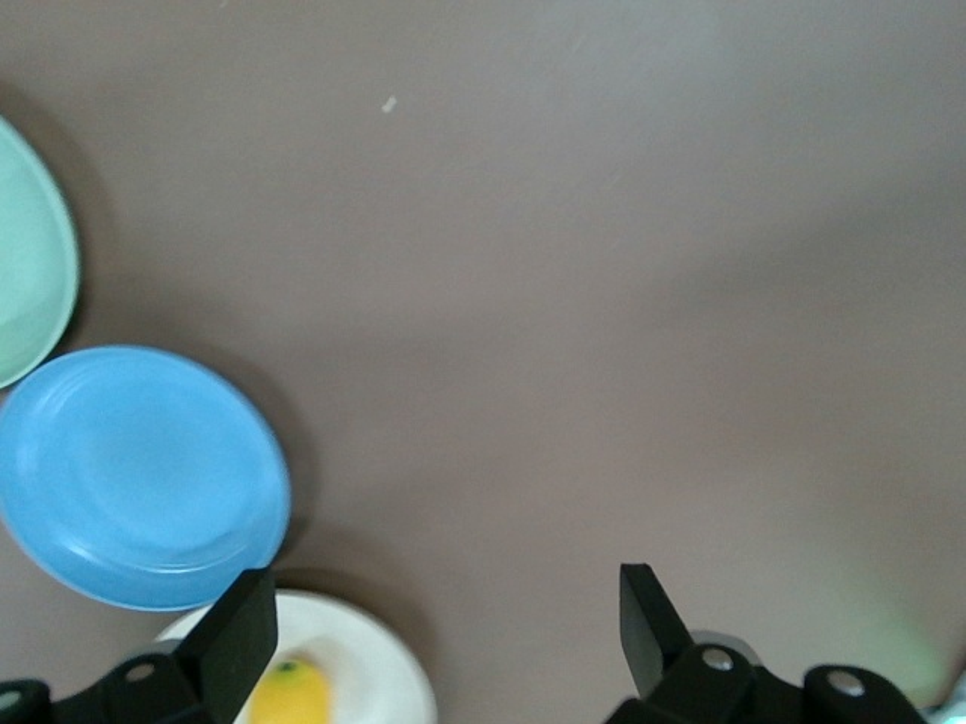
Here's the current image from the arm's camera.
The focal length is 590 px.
[request] If the photo were rotated a quarter turn clockwise, would the lemon end up nearer the bottom or top?
[reply] Top.
[request] Should a person facing the camera turn left to look at the lemon?
[reply] No.
